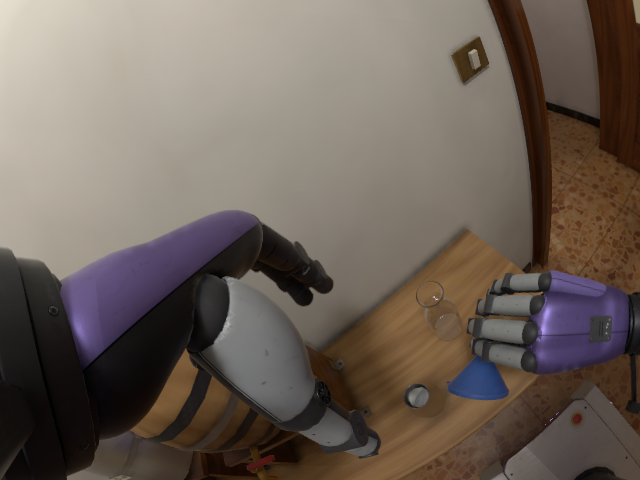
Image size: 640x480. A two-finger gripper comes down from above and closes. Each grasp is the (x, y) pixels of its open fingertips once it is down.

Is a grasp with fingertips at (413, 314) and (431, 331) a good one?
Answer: No

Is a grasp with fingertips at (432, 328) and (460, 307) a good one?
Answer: No

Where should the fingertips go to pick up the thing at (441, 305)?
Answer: [[423, 316], [449, 295]]

